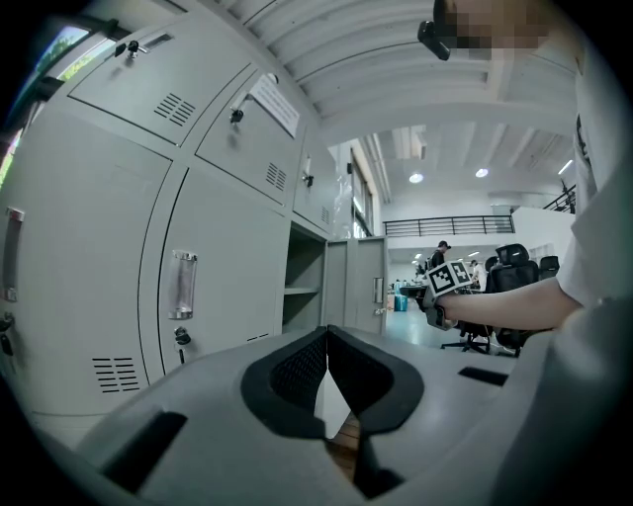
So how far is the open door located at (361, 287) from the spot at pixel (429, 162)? 621.8 centimetres
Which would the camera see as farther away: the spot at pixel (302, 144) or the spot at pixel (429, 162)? the spot at pixel (429, 162)
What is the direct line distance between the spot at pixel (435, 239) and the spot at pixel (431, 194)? 196.0 centimetres
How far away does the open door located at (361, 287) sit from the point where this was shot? 56.6 centimetres
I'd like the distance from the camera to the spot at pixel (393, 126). 110.8 centimetres
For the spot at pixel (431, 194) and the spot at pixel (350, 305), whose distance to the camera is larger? the spot at pixel (431, 194)
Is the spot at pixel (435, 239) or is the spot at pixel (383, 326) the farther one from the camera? the spot at pixel (435, 239)
